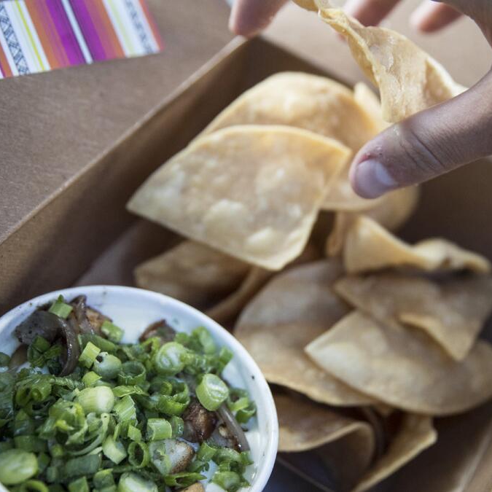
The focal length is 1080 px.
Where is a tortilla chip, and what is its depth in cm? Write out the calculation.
Position in the image: (244, 190)
Opposite edges: (129, 208), (348, 160)
Apparent size = √((348 - 129)² + (208 - 160)²) = 224 px
Real size ≈ 7.0 cm
Depth = focal length · real size / apparent size = 1080 · 7.0 / 224 = 33.8 cm
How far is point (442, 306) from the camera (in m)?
0.35
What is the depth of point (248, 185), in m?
0.34
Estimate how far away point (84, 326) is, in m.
0.28
